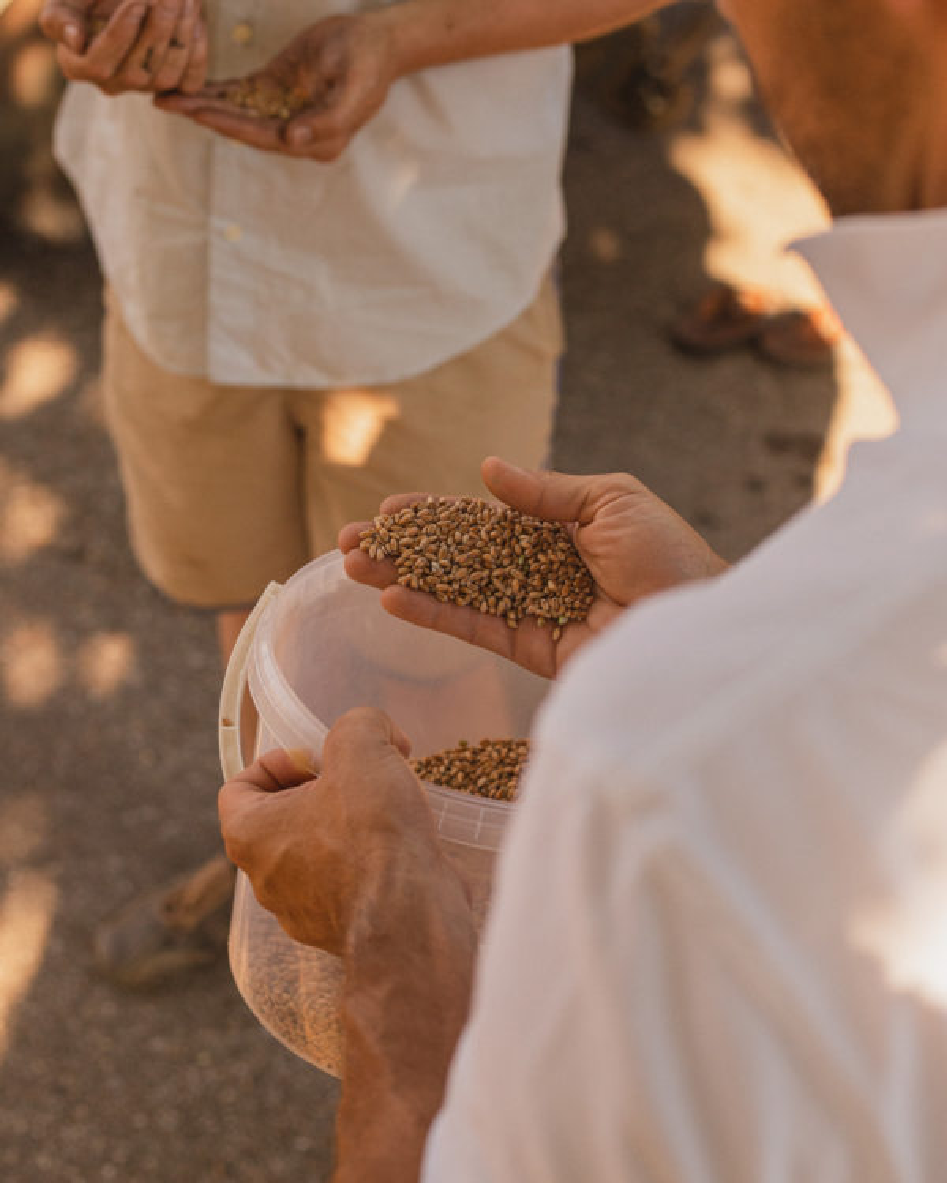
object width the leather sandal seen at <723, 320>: 0.09 meters
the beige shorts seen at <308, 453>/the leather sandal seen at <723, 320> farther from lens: The leather sandal
